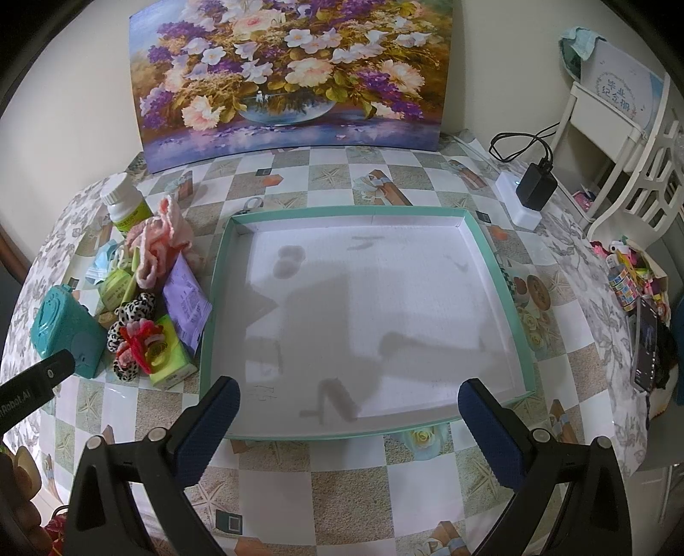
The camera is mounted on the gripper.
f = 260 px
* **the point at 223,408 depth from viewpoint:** 8.8 cm.
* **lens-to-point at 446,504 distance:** 16.0 cm.
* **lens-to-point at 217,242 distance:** 29.5 cm.
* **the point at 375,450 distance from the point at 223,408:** 14.8 cm.
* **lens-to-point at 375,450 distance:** 19.0 cm.
